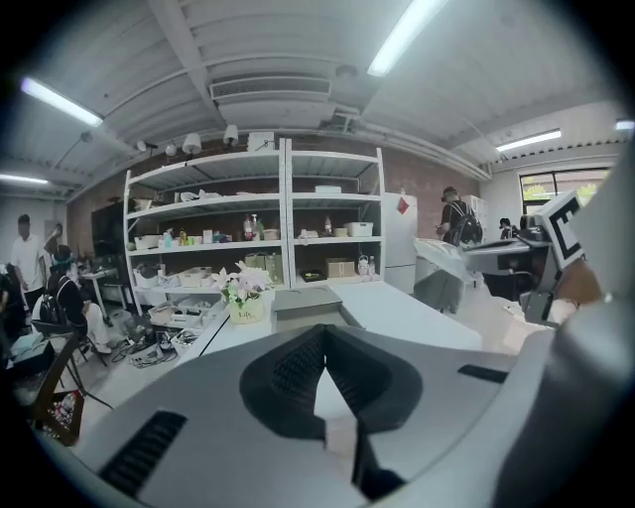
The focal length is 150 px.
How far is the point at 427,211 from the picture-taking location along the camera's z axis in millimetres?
2366

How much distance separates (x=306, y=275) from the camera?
158.0 cm

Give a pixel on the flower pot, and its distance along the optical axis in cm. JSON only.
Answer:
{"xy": [243, 297], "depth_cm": 38.9}

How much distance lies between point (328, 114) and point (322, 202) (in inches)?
45.16

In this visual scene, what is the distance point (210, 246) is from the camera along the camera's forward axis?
1200 millimetres

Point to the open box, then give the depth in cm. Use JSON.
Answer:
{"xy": [307, 302], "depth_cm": 51.6}

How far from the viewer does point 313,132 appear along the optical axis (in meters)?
1.690

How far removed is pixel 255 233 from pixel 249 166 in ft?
2.557

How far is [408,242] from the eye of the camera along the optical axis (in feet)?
5.344

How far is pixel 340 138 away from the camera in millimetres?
1919

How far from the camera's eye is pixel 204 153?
1595 mm

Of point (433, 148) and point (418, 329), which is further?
point (433, 148)

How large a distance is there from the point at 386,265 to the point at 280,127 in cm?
225.6

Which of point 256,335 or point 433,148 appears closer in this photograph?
point 256,335

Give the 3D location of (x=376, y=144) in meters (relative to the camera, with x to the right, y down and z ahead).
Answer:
(0.909, -1.762, 2.008)

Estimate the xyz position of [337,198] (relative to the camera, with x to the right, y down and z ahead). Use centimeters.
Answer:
(17.3, -53.0, 138.8)

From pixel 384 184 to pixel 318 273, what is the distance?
1.759 m

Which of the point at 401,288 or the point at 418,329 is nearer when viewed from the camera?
the point at 418,329

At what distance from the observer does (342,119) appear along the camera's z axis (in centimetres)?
165.0
